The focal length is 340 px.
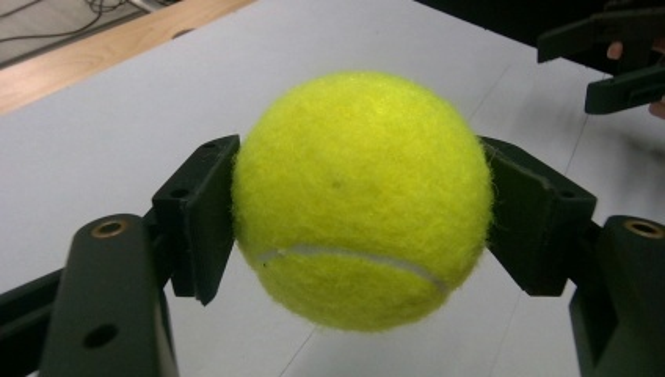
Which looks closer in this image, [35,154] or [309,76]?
[35,154]

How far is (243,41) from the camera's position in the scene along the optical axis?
14.44 inches

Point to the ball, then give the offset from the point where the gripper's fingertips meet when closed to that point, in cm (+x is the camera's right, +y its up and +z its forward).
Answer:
(361, 195), offset (0.0, -0.6, -5.0)

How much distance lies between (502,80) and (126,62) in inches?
15.29

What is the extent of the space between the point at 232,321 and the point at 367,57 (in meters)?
0.301

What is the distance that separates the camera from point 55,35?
149.0 cm

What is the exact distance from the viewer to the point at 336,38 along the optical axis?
392mm

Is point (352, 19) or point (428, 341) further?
point (352, 19)

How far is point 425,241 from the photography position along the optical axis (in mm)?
60

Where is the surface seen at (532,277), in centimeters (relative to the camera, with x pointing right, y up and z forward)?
(4.7, -2.1, 7.9)

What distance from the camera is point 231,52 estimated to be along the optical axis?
0.352 metres

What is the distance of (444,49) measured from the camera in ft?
1.321

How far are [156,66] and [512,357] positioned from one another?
370 millimetres

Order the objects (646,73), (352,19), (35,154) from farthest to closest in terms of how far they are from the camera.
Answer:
(352,19)
(35,154)
(646,73)

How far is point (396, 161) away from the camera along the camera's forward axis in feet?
0.197

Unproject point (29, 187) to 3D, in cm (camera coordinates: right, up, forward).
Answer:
(-20.7, 0.1, 23.0)

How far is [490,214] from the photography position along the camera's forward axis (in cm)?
7.3

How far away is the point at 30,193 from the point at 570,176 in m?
0.414
